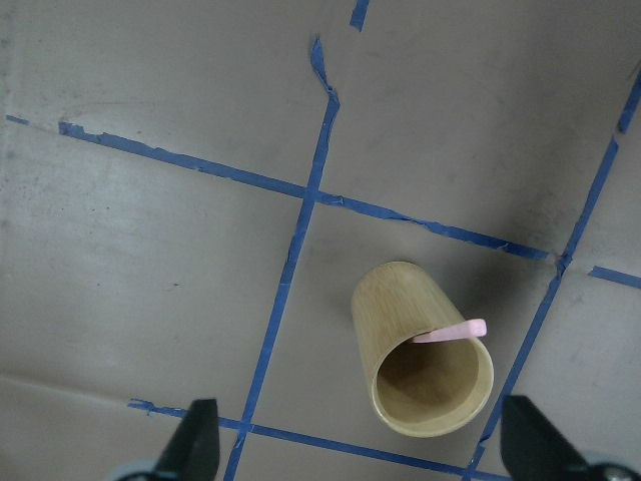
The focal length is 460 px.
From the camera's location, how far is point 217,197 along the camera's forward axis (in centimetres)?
38.9

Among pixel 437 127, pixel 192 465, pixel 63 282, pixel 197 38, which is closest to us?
pixel 192 465

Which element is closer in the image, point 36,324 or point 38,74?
point 38,74

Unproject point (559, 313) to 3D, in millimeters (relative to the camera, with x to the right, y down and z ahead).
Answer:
(216, 70, 429)

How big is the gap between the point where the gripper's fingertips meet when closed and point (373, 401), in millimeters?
155

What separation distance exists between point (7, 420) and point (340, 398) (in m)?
0.321

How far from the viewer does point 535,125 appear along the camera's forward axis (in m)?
0.381

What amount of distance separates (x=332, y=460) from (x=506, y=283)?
247mm

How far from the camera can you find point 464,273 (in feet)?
1.362

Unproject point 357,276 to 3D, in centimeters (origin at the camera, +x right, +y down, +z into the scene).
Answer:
(2.7, 3.4, 41.3)

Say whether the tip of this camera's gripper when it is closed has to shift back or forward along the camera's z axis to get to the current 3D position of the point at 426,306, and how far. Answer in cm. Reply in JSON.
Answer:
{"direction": "forward", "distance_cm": 15.8}

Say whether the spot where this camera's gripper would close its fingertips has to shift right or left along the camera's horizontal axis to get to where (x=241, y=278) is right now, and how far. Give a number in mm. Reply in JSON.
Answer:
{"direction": "left", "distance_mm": 86}

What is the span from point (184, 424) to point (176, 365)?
1.075 ft

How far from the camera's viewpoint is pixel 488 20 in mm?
358

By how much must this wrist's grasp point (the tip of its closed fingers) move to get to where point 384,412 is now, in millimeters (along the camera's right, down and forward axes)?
(28, 57, 149)

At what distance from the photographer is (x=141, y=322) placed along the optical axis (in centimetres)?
41.8

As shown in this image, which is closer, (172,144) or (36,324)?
(172,144)

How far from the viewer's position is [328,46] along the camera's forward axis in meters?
0.359

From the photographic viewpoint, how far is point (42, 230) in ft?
1.285

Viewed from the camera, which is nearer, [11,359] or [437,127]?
[437,127]

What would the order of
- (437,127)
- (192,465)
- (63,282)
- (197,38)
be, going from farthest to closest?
(63,282) → (437,127) → (197,38) → (192,465)

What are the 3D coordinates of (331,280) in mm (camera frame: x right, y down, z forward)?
(4, 38, 413)

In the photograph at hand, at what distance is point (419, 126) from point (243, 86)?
0.473ft

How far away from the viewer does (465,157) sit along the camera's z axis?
386 mm

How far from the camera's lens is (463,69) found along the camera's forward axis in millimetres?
367

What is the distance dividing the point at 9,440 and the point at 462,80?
0.535 meters

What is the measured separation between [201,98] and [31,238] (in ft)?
0.626
